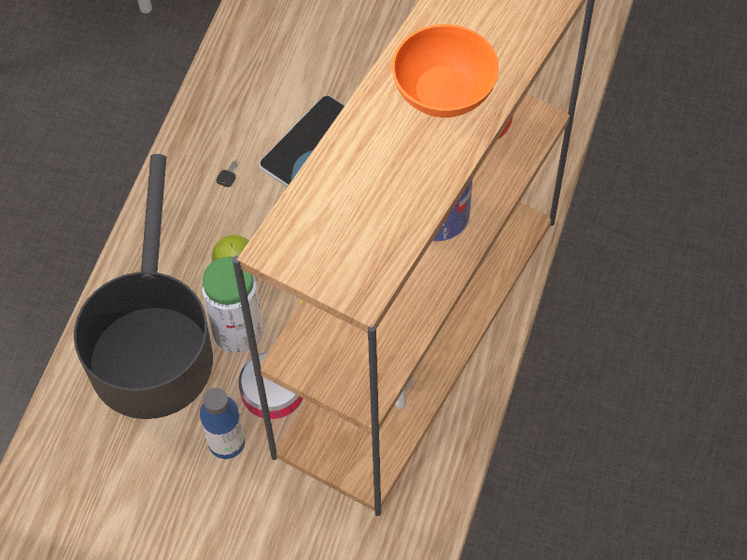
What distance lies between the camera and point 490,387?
6.398 ft

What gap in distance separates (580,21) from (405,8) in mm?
264

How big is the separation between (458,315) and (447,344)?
0.153 feet

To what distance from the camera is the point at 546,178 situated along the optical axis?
6.907 feet

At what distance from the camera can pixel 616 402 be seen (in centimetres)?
292.3

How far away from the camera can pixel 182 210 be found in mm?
2088

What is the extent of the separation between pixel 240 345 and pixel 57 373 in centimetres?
24.7

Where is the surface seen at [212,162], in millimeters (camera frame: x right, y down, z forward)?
(-231, -168, 2126)

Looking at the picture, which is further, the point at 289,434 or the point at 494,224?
the point at 289,434

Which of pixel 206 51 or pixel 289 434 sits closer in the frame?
pixel 289 434

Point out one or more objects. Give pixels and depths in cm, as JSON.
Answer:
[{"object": "bottle", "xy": [221, 424], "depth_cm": 181.9}, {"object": "bowl", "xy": [444, 70], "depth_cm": 155.7}]

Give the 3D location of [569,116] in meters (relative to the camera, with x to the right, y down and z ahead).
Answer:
(0.242, -0.202, 1.835)

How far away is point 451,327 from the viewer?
1.98 metres

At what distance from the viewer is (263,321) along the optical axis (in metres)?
2.00

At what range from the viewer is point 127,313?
2004mm

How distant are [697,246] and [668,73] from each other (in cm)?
44.7

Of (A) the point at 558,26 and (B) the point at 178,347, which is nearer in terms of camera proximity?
(A) the point at 558,26

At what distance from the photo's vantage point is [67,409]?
1944 mm
